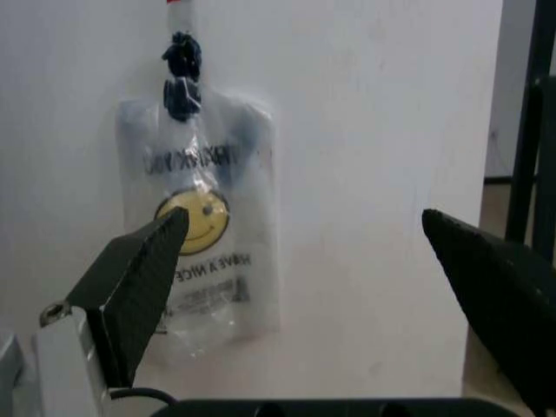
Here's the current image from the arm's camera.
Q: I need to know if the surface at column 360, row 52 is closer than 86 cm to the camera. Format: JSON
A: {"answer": true}
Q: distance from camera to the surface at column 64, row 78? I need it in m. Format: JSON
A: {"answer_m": 0.493}
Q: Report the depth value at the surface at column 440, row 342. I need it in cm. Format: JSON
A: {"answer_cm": 55.0}
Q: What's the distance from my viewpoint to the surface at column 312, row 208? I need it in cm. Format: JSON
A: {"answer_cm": 51.2}
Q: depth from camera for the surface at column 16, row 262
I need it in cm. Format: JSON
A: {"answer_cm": 56.0}
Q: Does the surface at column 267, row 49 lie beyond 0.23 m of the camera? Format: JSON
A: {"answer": true}
